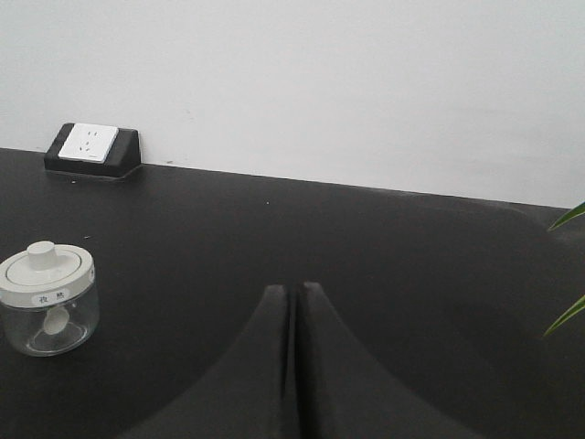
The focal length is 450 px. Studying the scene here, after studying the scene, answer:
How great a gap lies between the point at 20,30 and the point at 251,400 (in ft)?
3.177

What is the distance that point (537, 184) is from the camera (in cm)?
84.7

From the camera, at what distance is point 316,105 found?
821mm

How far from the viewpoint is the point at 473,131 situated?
32.04 inches

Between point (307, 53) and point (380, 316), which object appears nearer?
point (380, 316)

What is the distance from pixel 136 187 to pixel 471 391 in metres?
0.609

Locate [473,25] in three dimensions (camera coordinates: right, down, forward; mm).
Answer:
(291, -292, 738)

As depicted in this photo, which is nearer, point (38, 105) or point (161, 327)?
point (161, 327)

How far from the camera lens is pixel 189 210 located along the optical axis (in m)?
0.721

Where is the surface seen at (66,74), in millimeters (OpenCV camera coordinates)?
(-432, -245, 850)

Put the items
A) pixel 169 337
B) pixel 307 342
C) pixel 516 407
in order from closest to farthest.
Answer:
pixel 307 342, pixel 516 407, pixel 169 337

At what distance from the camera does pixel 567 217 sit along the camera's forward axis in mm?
542

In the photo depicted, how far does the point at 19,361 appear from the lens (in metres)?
0.412

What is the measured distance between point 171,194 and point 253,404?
2.418 feet

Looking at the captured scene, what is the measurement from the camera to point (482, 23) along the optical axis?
736mm

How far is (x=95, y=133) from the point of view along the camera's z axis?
2.810 ft

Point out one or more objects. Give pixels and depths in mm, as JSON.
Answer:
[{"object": "jar", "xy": [48, 298], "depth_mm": 382}]

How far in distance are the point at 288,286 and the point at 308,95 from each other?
1.319 ft
